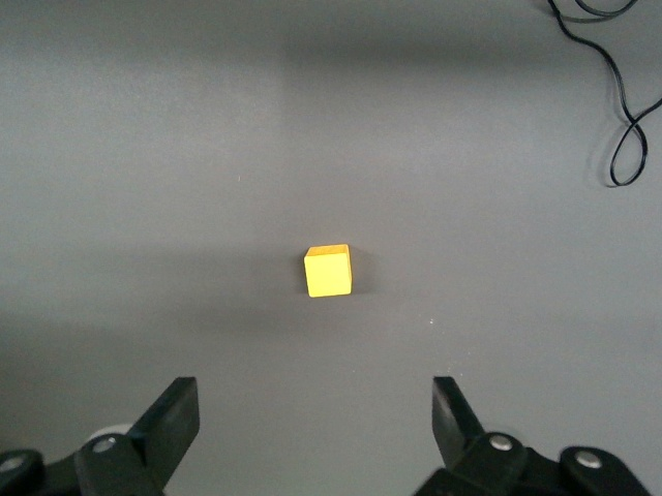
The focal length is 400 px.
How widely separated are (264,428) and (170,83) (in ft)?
1.59

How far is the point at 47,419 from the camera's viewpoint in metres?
0.60

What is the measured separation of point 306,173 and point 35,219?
0.37 meters

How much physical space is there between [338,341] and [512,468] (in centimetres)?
45.8

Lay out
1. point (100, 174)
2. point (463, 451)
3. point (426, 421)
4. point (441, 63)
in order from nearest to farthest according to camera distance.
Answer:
point (463, 451), point (441, 63), point (100, 174), point (426, 421)

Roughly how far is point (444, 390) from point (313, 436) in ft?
1.65

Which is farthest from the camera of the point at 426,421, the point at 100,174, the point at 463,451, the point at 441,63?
the point at 426,421

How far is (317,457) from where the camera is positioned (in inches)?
23.16

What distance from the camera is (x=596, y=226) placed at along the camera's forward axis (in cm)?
49.1

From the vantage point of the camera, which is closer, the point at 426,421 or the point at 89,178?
the point at 89,178

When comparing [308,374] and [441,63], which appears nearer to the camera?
[441,63]

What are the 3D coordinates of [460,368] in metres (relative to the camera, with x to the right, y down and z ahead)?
(0.173, 0.162, 0.544)

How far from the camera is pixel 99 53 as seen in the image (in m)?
0.48

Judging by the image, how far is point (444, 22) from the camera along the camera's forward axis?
453mm

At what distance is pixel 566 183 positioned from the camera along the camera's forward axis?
1.584ft

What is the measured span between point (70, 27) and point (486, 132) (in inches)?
20.31

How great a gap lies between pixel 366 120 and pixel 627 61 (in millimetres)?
301

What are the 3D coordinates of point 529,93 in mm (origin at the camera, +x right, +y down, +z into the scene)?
(228, -183, 464)

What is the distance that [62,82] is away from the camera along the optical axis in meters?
0.49

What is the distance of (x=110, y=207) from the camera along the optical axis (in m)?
0.52

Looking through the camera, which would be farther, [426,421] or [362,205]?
[426,421]

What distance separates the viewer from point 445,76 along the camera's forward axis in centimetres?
46.6

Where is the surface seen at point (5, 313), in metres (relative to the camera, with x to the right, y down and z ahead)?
(-0.469, 0.092, 0.567)
